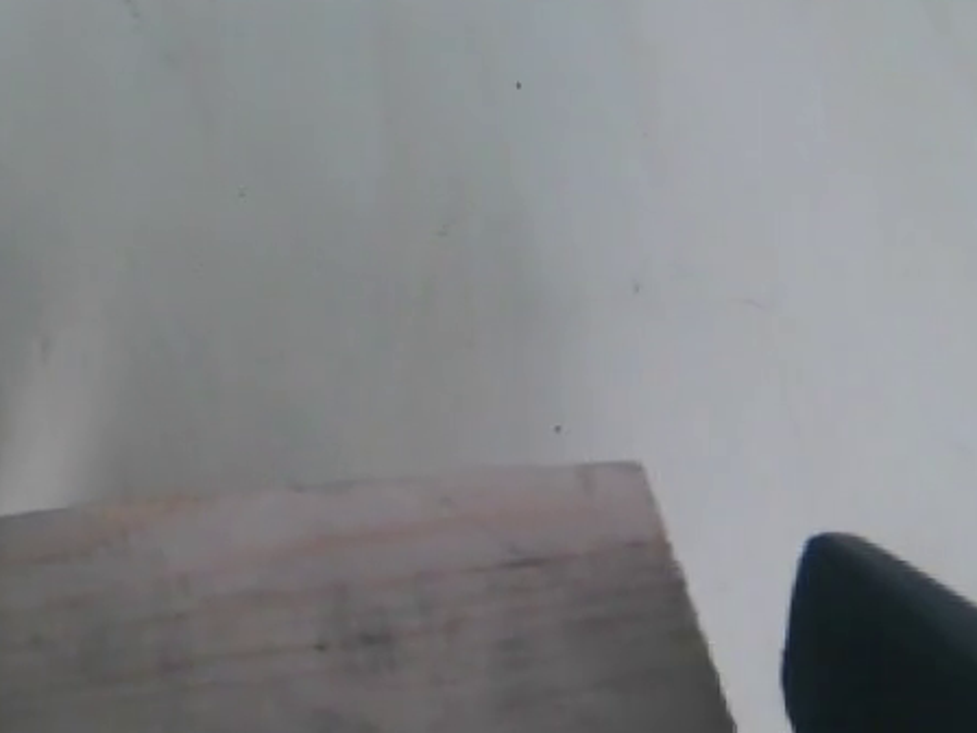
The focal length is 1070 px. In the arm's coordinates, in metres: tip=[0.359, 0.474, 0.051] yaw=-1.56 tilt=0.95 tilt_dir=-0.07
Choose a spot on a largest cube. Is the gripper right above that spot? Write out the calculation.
Largest cube: at (328, 657)
Where the gripper would land: (352, 594)
Offset right in the image ≈ -0.003 m
Offset up in the image ≈ -0.008 m
Image right, in the arm's axes = (cos(yaw), sin(yaw)) = (cos(-1.56), sin(-1.56)) = (0.011, -1.000)
Image up, in the arm's axes = (-sin(yaw), cos(yaw)) = (1.000, 0.011)
Move = offset right * image right + offset up * image up = -0.003 * (0.011, -1.000) + (-0.008) * (1.000, 0.011) = (-0.008, 0.003) m
Goal = tip + move = (0.359, 0.474) + (-0.008, 0.003) = (0.351, 0.477) m
Length of the move = sqrt((-0.008)^2 + 0.003^2) = 0.009 m
Lined up (within 0.02 m)? 0.009 < 0.02, so yes
